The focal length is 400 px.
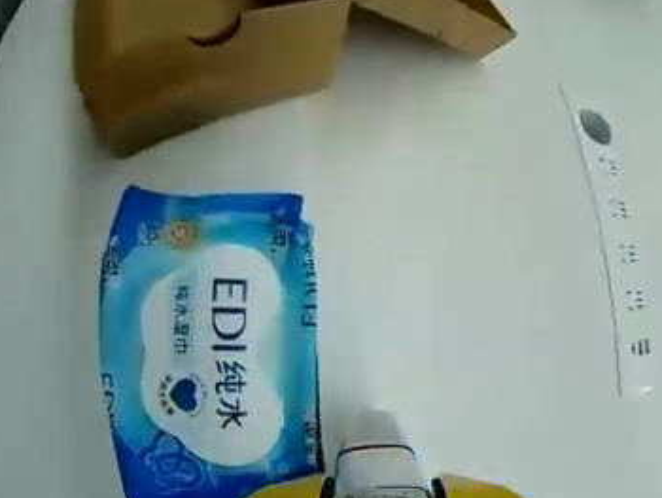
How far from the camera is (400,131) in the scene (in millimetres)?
274

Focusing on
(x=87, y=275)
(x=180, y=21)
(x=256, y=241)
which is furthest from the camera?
(x=180, y=21)

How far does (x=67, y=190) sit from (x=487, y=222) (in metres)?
0.30

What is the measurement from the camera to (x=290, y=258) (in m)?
0.20

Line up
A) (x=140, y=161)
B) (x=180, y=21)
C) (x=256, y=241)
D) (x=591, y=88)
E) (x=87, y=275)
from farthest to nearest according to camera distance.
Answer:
(x=591, y=88) > (x=180, y=21) > (x=140, y=161) > (x=87, y=275) > (x=256, y=241)

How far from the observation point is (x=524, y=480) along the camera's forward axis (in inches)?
8.60

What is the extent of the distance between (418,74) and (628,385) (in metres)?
0.31

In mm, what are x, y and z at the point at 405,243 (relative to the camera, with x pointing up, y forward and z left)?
(4, 251, -47)

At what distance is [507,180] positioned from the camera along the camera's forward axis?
0.904 ft

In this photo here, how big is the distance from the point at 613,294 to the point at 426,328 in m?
0.17

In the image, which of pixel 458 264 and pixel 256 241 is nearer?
pixel 256 241

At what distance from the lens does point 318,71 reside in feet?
0.81

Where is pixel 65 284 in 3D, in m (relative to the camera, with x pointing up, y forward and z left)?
(-0.016, 0.218, 0.175)

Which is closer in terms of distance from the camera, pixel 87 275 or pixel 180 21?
pixel 87 275

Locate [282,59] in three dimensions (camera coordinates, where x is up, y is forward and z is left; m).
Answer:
(0.114, 0.221, 0.032)

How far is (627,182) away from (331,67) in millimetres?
284

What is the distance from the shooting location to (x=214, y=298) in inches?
7.48

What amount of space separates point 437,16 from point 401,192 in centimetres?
12.1

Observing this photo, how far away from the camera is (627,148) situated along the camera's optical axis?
1.018 feet

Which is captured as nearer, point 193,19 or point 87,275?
point 87,275

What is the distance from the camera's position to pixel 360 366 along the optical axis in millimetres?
228

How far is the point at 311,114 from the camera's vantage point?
0.27 metres

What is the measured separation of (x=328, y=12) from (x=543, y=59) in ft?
0.82
